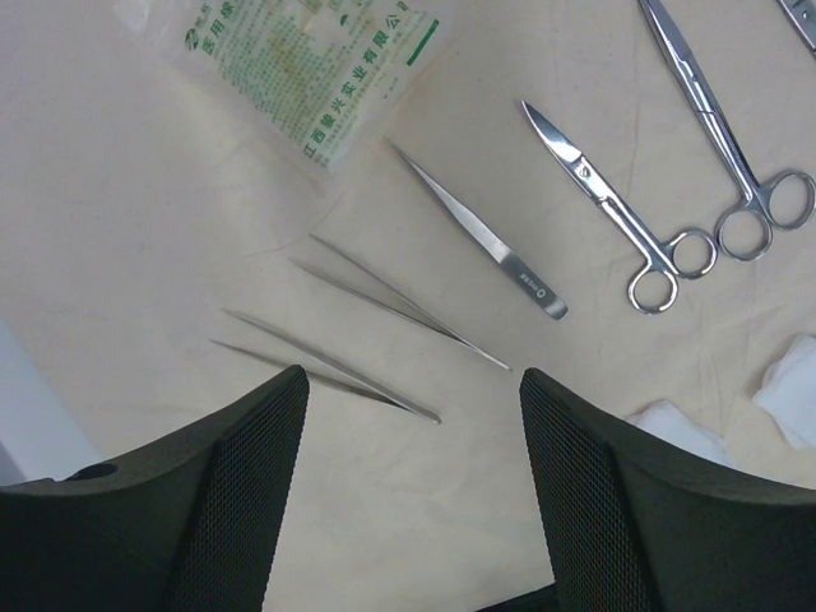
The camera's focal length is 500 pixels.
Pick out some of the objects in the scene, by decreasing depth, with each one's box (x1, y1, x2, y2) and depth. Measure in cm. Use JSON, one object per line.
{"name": "metal tweezers", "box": [212, 310, 442, 425], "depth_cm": 27.7}
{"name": "metal tweezers", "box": [292, 235, 511, 371], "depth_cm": 26.7}
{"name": "metal surgical scissors", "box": [521, 102, 718, 315], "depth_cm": 26.1}
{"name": "metal surgical scissors", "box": [639, 0, 816, 261], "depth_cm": 25.4}
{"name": "clear plastic package", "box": [116, 0, 453, 182], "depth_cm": 20.2}

